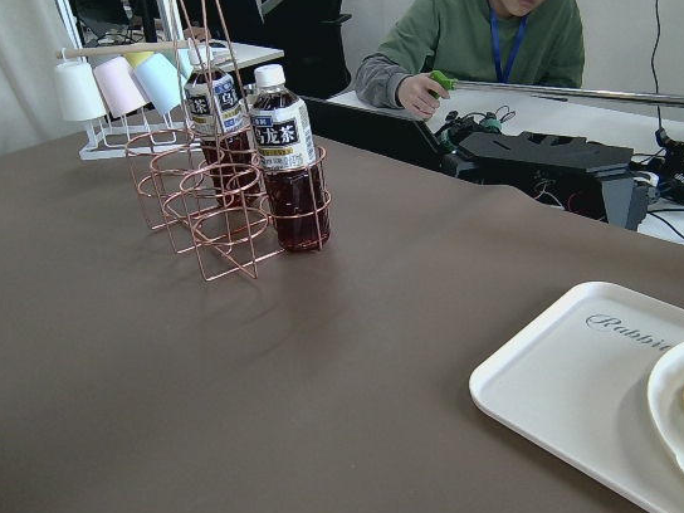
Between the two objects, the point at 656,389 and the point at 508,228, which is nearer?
the point at 656,389

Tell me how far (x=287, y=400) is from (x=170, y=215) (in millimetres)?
427

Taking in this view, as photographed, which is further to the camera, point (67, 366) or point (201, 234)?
point (201, 234)

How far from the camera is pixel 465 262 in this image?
2.146 ft

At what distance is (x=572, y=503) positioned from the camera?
389mm

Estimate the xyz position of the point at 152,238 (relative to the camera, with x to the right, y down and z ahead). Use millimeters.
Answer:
(-250, -24, 779)

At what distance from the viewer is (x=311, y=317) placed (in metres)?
0.596

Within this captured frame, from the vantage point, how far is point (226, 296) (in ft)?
2.107

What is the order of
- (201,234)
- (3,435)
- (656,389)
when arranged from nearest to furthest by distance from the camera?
(656,389) < (3,435) < (201,234)

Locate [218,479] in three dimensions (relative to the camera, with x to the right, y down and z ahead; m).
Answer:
(-0.093, 0.167, 0.435)

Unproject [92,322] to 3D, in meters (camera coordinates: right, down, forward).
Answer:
(-0.265, 0.070, 0.626)

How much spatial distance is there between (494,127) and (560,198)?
22.6 centimetres

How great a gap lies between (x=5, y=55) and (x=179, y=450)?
1.490m

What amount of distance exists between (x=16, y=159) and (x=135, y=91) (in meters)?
0.287

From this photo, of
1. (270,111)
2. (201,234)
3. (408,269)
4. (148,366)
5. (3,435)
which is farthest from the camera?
(201,234)

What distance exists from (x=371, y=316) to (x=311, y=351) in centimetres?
7.6

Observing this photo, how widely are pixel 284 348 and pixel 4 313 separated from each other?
33.7 cm

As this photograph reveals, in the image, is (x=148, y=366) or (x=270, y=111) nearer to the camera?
(x=148, y=366)

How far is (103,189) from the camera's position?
0.933 metres

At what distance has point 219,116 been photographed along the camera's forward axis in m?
0.744

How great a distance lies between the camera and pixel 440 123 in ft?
4.483

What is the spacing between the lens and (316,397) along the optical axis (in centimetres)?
49.8

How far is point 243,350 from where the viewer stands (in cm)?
56.2
